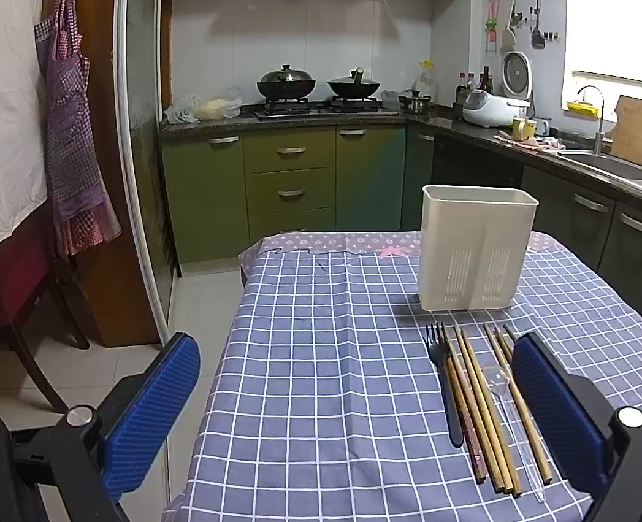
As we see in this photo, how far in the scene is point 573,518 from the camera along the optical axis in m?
0.203

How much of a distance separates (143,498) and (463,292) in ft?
3.455

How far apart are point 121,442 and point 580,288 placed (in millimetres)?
642

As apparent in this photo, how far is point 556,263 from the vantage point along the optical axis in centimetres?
59.1

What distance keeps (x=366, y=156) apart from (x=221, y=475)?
71.90 inches

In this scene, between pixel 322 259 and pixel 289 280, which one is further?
pixel 322 259

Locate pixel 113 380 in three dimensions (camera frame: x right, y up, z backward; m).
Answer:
(-0.823, -0.481, -1.279)

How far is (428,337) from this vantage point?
0.442m

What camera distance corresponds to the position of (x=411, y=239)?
69.6 centimetres

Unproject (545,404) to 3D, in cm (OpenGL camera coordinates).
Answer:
(5.9, -4.0, -8.3)

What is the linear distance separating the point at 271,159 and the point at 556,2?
1.672m

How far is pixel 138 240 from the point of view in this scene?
1.224 meters

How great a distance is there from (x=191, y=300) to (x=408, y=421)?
1629mm

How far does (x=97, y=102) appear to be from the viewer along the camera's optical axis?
1.002 metres

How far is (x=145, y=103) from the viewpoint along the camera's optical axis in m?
1.411

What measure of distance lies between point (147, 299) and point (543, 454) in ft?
4.678

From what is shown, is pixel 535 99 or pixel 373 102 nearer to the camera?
pixel 535 99

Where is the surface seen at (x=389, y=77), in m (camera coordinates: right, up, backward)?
(0.440, 1.220, -2.278)

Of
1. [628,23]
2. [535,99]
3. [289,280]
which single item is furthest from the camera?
[535,99]

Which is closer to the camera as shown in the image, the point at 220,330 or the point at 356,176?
the point at 220,330

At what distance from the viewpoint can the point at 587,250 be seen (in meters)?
0.932

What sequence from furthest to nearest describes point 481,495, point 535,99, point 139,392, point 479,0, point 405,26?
point 405,26 > point 479,0 > point 535,99 > point 481,495 > point 139,392

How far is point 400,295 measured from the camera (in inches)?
20.90
